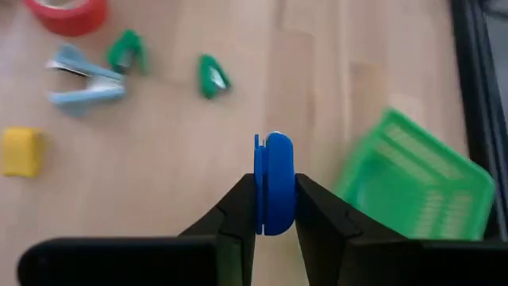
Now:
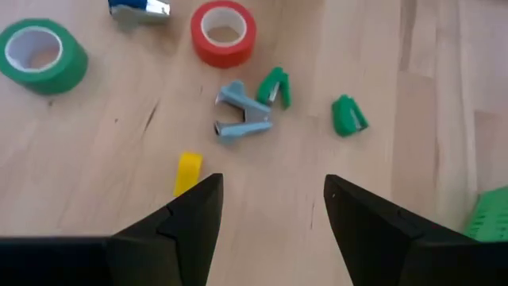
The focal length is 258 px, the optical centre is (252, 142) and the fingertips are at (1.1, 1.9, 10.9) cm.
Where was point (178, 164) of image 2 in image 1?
[3, 142]
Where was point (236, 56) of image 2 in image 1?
[81, 20]
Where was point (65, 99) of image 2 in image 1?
out of view
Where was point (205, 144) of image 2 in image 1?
[48, 117]
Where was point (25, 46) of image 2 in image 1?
out of view
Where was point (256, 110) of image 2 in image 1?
[101, 76]
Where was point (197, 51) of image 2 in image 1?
[39, 18]
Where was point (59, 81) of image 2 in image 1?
out of view
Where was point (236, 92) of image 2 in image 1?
[73, 57]
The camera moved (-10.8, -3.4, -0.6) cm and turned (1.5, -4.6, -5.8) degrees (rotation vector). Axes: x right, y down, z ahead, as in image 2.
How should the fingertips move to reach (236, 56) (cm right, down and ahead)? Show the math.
In image 1: (81, 20)
Lens distortion: small
Corrected for the turn = (81, 20) rotated by (-1.5, 4.6, 5.8) degrees = (123, 19)
Shift in x = 123 - 236 = -113 px
Pixels from centre = 123 - 252 = -129 px
Depth = (focal length * move right - pixels from centre * move ahead) / shift = (258 * (-10.8) - (-129) * (-0.6)) / (-113) = (-2786.4 - 77.4) / (-113) = -2863.8 / (-113) = 25.3 cm
Right of the camera = (x - centre x) * depth / focal length = (236 - 252) * 25.3 / 258 = -1.6 cm
Down from the camera = (y - centre y) * depth / focal length = (56 - 142) * 25.3 / 258 = -8.4 cm
From the fingertips = (right, down, depth) - fingertips = (-1.6, -8.4, 25.3) - (1.1, 1.9, 10.9) = (-2.7, -10.3, 14.4) cm
Between the fingers? no
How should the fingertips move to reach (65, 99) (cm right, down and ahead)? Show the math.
In image 1: out of view, so can't triangulate
Estimated depth ~ 23.0 cm
Right of the camera ~ -16.9 cm
Down from the camera ~ -3.9 cm
From the fingertips = (right, down, depth) - fingertips = (-16.9, -3.9, 23.0) - (1.1, 1.9, 10.9) = (-18.0, -5.8, 12.1) cm
Between the fingers? no
